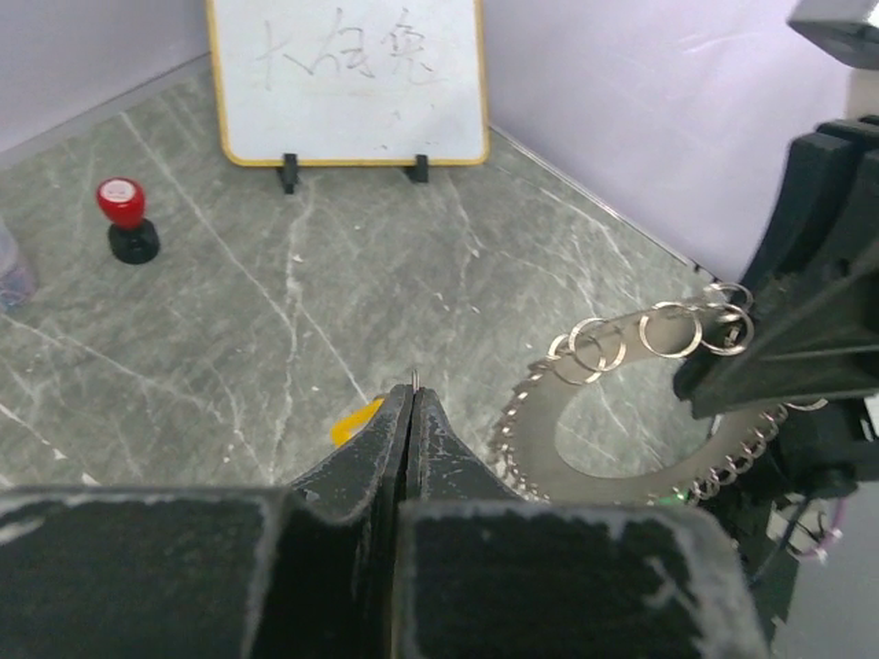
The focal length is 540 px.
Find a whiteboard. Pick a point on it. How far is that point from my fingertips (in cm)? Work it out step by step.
Where the fingertips would meet: pixel (442, 401), depth ≈ 14.9 cm
Whiteboard: pixel (339, 81), depth ≈ 57.2 cm
Ahead = object depth - fingertip depth = 57.2 - 14.9 = 42.3 cm
Right of the fingertips ≈ -10.6 cm
Down from the fingertips ≈ -28.7 cm
Total distance = sqrt(ahead^2 + right^2 + down^2) = sqrt(42.3^2 + (-10.6)^2 + (-28.7)^2) = 52.2 cm
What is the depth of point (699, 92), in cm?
61.4
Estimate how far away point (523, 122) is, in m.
0.76
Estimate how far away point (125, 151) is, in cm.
54.2
